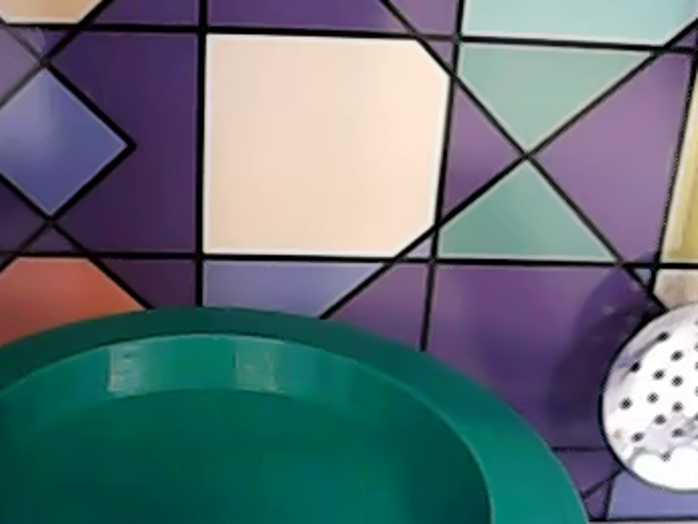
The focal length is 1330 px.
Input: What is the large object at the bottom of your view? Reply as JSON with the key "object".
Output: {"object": "round green tray or shallow dish"}
Input: Can you tell how far the point at <450, 344> is from the camera? I need it in inches. Answer in a sentence.
Output: The picture puts the point at <450, 344> at a depth of 14.7 in.
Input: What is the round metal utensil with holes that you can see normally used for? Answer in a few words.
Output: Skimming or straining food
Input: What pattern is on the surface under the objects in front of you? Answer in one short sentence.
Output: It has a geometric pattern of coloured squares, triangles and other shapes outlined with black lines.
Input: How far away from the viewer does the perforated skimmer @ <696, 393> sit? I need it in inches. Answer in a sentence.
Output: The camera is separated from the perforated skimmer @ <696, 393> by 14.1 in.
